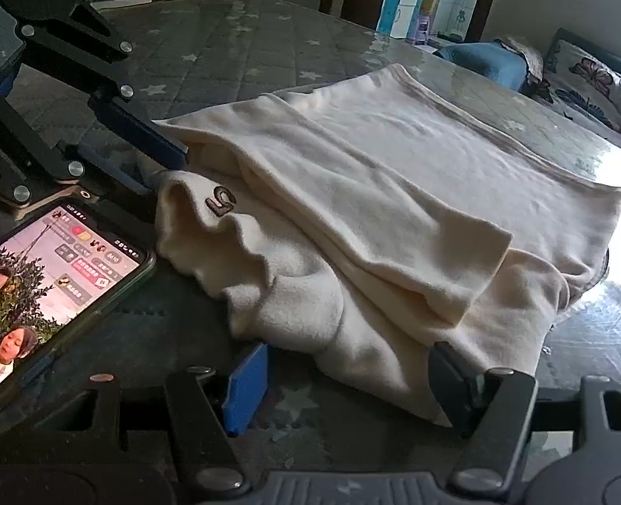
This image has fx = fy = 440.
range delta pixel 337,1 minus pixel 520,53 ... 35.9 in.
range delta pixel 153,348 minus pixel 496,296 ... -1.1 in.
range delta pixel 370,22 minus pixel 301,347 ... 90.9 in.
